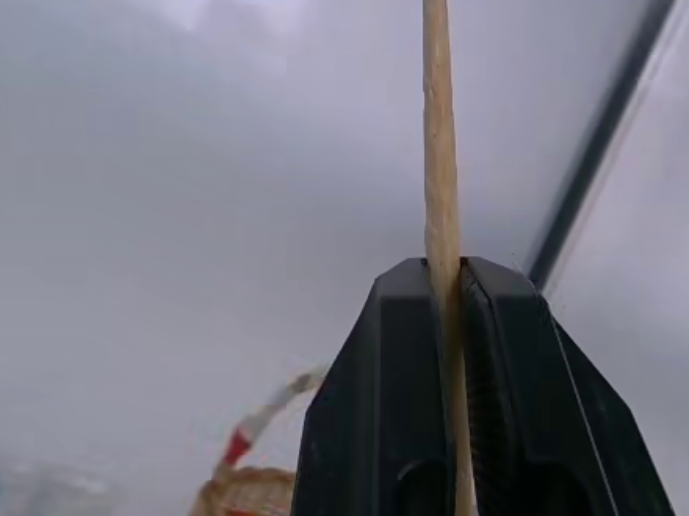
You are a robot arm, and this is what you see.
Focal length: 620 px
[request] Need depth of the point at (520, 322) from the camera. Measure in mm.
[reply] 73
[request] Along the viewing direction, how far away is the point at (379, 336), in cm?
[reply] 7.1
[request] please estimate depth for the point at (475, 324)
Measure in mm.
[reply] 79
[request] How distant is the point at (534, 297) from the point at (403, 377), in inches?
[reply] 0.9
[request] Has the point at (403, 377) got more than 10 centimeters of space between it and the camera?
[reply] no
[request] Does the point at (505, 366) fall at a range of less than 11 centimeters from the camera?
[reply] yes
